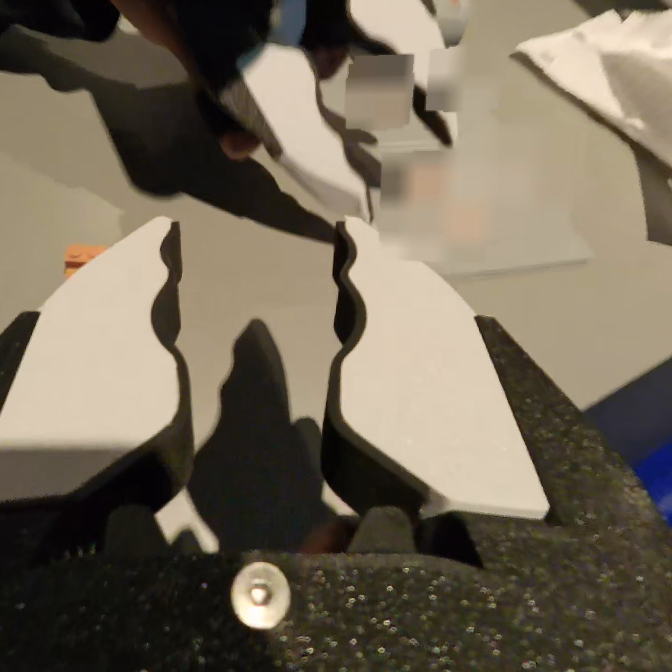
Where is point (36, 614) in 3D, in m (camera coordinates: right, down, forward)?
(-0.030, 0.027, 0.049)

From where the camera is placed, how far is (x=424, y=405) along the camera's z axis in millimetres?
81

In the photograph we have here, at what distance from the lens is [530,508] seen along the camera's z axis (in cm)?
7.1

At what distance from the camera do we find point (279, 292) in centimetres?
22.3

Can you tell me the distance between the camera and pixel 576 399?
24.8cm

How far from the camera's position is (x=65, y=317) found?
8.4 centimetres

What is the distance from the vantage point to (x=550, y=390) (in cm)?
8.7

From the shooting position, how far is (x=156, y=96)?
0.254 m

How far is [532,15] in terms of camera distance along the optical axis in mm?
428

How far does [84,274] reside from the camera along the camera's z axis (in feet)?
0.306
